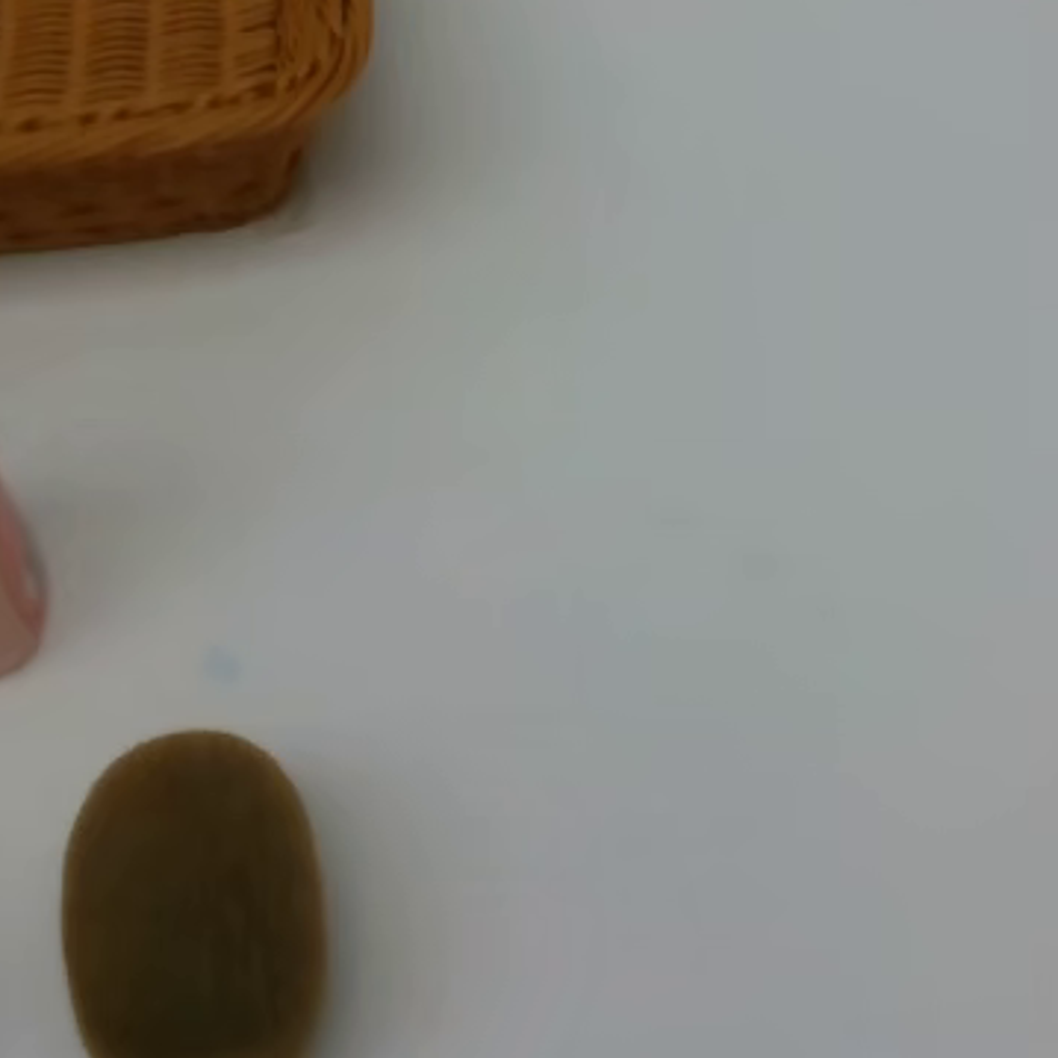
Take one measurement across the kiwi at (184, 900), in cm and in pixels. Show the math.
True size ~ 5.4 cm
Edge pixels: (63, 900), (325, 900)
Apparent size = 325 - 63 = 262 px
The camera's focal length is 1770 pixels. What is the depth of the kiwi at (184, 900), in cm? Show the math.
Distance = focal length * true size / apparent size = 1770 * 5.4 / 262 = 36.5 cm
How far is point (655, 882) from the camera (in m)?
0.394
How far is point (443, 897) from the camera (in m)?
0.397
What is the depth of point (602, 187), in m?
0.542
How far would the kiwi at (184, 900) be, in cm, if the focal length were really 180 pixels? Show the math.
Distance = focal length * true size / apparent size = 180 * 5.4 / 262 = 3.7 cm
